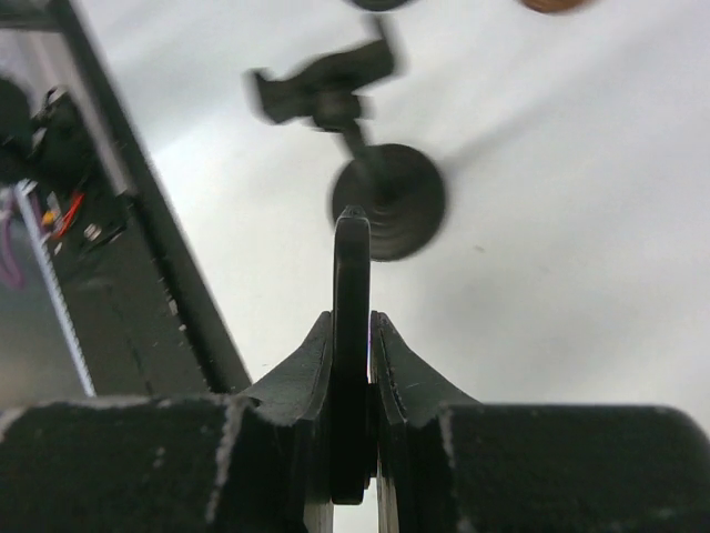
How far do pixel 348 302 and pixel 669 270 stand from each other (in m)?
0.350

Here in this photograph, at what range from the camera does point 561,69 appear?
0.397m

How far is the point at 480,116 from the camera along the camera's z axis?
0.407 m

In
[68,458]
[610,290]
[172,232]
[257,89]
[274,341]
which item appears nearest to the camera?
[68,458]

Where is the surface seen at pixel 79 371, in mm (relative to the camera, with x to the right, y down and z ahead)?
(-302, 109, 462)

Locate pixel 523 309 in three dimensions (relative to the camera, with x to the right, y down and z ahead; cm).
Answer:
(14.0, 3.4, 37.2)

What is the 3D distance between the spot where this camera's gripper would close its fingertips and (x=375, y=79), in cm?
12.9

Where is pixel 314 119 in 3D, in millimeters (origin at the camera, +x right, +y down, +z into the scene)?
(-23, -77, 222)

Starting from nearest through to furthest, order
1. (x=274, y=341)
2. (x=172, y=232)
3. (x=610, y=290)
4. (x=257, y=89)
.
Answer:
(x=257, y=89) < (x=610, y=290) < (x=274, y=341) < (x=172, y=232)

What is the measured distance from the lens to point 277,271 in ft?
1.412

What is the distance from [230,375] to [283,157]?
22.7 centimetres

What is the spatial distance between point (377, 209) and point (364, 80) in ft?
0.617

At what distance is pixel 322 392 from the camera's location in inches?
3.20

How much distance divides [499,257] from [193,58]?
15.96 inches

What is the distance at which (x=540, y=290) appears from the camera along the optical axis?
0.372 m

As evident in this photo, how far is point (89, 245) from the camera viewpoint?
477mm

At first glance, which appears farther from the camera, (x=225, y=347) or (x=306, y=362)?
(x=225, y=347)

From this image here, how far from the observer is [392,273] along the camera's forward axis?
403mm

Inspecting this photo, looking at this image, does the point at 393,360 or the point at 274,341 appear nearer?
the point at 393,360

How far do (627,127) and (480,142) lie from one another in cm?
12.5

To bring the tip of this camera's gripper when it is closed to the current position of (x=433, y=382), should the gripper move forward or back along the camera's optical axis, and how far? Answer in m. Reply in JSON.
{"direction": "back", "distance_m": 0.064}

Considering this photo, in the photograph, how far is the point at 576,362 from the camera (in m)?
0.356

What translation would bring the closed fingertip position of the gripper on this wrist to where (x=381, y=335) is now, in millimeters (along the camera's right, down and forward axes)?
(7, 1, -34)

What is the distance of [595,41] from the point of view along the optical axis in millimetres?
394

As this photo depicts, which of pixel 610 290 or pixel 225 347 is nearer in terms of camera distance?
pixel 610 290

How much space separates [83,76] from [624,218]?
2.029 ft

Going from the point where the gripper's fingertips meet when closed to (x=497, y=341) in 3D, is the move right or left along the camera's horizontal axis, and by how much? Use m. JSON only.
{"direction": "right", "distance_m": 0.120}
